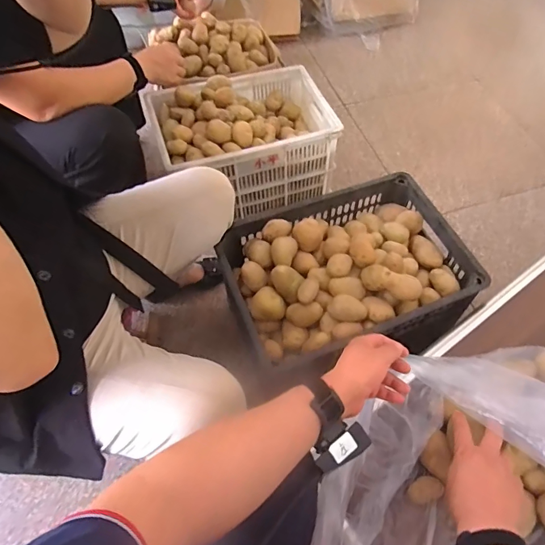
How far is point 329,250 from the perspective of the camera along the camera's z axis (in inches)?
34.13

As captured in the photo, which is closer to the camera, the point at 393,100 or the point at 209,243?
the point at 209,243

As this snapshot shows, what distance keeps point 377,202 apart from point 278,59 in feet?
2.485

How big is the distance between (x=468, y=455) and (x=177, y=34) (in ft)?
4.767

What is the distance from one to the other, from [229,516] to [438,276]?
632 millimetres

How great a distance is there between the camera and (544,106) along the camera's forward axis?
5.309 ft

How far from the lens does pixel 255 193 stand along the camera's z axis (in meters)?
1.233

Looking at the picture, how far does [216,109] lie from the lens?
1.137 meters

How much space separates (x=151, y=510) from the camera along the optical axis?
14.21 inches

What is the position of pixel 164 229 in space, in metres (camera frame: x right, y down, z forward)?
(-0.195, -0.079, 0.783)

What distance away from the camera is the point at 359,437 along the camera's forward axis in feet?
1.517

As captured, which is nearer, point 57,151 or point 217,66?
point 57,151

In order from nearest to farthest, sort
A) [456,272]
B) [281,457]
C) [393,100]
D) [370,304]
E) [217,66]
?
[281,457] < [370,304] < [456,272] < [217,66] < [393,100]

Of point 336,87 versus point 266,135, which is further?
point 336,87

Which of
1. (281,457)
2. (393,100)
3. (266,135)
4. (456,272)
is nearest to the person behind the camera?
(281,457)

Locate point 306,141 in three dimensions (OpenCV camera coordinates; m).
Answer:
(0.097, -0.356, 1.113)

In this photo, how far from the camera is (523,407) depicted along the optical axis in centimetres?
55.3

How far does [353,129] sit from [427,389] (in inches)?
45.07

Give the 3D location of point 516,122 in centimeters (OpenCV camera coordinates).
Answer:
(97.0, -59.2, 153.4)

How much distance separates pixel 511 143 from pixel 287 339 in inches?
49.33

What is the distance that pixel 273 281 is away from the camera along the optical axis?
2.683 ft

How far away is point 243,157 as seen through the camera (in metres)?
1.065

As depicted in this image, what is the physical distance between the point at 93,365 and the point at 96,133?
48.6 cm
